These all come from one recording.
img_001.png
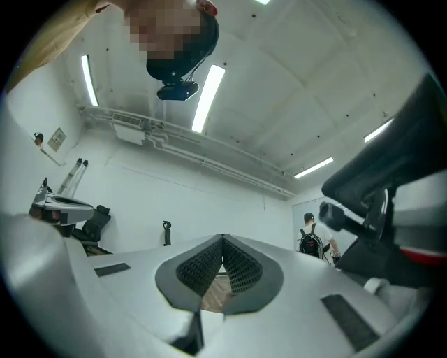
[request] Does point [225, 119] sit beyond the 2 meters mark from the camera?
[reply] Yep.
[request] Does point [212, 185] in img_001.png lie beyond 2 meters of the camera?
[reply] Yep.
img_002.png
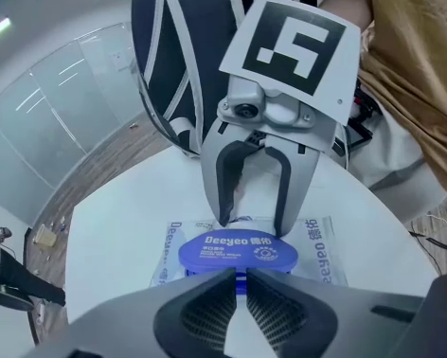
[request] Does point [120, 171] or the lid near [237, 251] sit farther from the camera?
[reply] point [120, 171]
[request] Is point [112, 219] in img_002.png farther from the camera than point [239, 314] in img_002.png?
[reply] Yep.
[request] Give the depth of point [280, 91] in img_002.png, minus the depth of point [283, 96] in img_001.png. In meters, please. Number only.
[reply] -1.72
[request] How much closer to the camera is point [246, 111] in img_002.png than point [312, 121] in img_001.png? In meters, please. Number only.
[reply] 2.04
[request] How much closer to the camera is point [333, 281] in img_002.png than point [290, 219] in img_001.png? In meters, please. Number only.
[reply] 3.84
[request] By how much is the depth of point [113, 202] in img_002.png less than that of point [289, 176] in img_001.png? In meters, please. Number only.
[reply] 3.77
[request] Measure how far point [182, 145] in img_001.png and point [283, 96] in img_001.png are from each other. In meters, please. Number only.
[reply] 2.85
